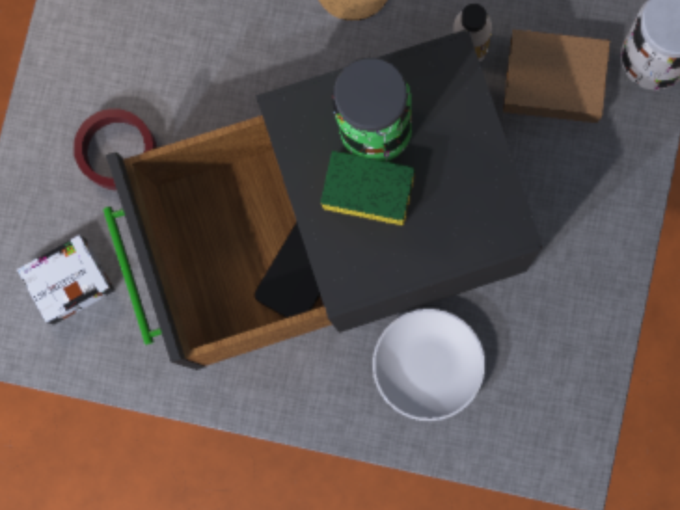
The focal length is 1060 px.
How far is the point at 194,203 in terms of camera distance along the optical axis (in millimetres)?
1337

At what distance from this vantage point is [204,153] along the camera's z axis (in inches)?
50.30

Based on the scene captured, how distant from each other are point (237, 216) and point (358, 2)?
0.312 m

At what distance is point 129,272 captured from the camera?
1.254m

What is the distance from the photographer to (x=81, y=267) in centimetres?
131.4

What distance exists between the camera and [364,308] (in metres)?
1.160

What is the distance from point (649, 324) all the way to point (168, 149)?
43.90 inches

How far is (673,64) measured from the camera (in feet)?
4.040

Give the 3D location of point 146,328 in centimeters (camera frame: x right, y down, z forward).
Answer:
(-22.1, 8.6, 124.1)

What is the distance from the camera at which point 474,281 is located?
4.061 feet

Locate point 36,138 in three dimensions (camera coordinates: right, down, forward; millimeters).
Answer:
(-374, -142, 1376)

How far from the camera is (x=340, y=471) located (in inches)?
78.18

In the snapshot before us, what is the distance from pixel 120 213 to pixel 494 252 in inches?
17.30

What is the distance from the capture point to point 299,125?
3.917ft

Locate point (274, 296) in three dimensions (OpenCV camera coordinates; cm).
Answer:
(-7.8, 5.2, 130.2)
